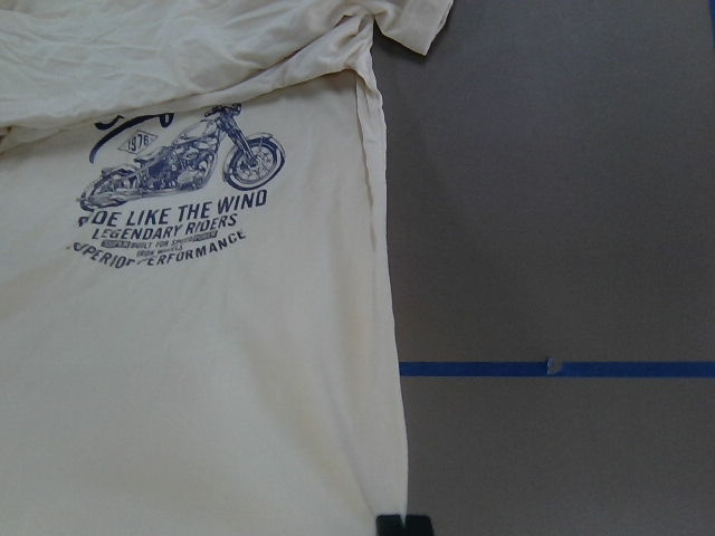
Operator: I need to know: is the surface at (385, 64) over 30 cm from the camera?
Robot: Yes.
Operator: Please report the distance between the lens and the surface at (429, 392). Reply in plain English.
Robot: Roughly 37.3 cm.
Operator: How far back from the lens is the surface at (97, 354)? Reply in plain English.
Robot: Around 37.8 cm.
